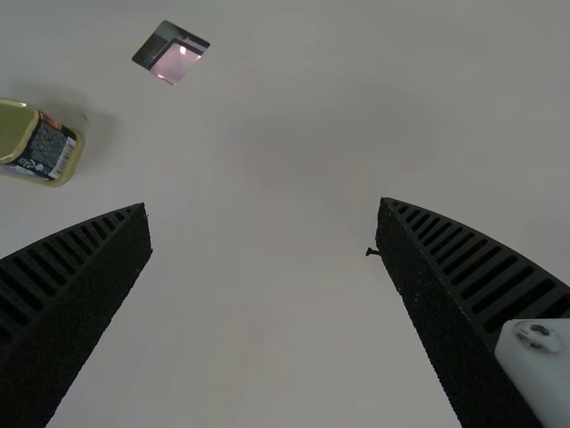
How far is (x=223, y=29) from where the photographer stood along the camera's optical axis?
1.038 feet

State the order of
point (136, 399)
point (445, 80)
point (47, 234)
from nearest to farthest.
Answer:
point (136, 399) < point (445, 80) < point (47, 234)

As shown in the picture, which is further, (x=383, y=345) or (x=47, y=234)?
(x=47, y=234)

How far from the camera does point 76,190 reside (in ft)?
0.983

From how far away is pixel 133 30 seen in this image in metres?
0.337

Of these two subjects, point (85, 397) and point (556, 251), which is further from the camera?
point (85, 397)

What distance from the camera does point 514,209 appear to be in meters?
0.231

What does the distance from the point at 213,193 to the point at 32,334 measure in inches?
8.32

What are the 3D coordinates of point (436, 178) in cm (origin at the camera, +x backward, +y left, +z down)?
(-24.5, -10.6, -2.5)

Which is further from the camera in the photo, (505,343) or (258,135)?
(258,135)

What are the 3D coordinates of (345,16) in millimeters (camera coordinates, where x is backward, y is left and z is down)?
(-296, -51, -168)

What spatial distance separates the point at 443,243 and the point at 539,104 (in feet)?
0.733

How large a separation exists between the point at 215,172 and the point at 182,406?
17.0 cm

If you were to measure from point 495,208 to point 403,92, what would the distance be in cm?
10.8

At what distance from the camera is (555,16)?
0.857ft

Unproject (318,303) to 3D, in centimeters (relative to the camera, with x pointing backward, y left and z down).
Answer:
(-23.8, -2.2, 6.1)

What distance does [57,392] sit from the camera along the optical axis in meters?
0.074

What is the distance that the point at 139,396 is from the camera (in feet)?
0.799

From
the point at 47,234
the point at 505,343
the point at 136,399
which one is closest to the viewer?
the point at 505,343

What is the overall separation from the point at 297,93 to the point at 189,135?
9.7 cm

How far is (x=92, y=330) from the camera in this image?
0.088m

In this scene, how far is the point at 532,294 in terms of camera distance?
0.072m

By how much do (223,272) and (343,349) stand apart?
9.9cm
